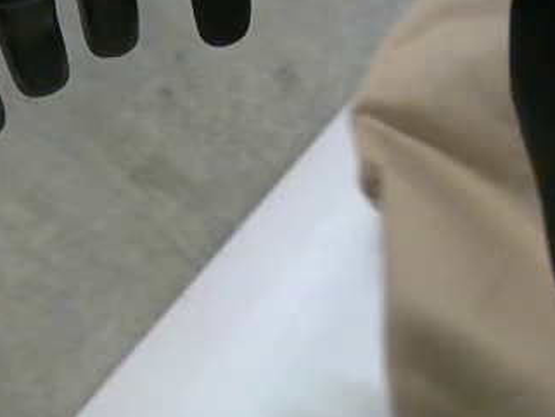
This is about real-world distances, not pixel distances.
point-to-point distance the point at 47,177–the point at 277,414: 367 mm
the point at 332,108-the point at 365,404 closer to camera: the point at 365,404
the point at 280,194 distance to camera: 706 mm
the point at 154,37 distance from viewpoint: 689 mm
camera depth of the point at 277,414: 387 mm
the point at 332,108 to the point at 280,194 straight line: 134 mm
depth at the point at 47,177: 640 mm
estimated depth of the point at 246,376: 450 mm
